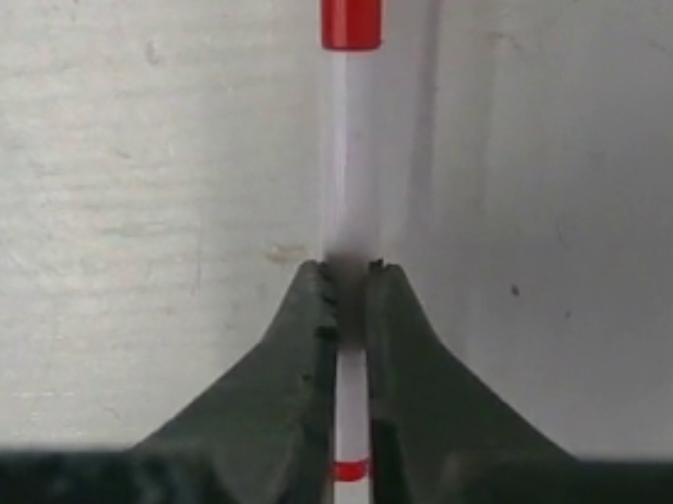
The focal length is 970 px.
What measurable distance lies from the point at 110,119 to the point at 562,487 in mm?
143

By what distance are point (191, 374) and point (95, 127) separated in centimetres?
4.7

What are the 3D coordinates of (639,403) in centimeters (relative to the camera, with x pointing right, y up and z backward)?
(5.3, -2.6, -16.9)

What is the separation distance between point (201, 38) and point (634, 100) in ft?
0.24

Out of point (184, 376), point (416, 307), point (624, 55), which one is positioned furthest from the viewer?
point (184, 376)

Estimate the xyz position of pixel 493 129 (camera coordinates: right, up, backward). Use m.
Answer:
(0.026, 0.021, -0.159)

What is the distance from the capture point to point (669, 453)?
0.562ft

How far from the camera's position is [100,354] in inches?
6.98

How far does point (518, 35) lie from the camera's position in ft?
0.51

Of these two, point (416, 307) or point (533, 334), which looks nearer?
point (416, 307)

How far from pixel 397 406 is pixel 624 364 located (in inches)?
3.49

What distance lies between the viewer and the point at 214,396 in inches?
3.72

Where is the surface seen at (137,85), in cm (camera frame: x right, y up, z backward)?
(-3.4, 2.9, -16.3)

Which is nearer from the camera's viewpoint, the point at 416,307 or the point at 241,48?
the point at 416,307

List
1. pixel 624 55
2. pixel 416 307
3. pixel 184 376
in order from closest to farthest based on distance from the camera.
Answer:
pixel 416 307, pixel 624 55, pixel 184 376

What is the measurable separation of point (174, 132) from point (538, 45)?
63mm

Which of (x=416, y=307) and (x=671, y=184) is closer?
(x=416, y=307)

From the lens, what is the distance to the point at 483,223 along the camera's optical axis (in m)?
0.16

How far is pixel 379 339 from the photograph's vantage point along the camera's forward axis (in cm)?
11.0

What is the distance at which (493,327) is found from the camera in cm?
16.8

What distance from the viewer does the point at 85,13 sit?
161 mm

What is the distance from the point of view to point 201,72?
0.16 metres
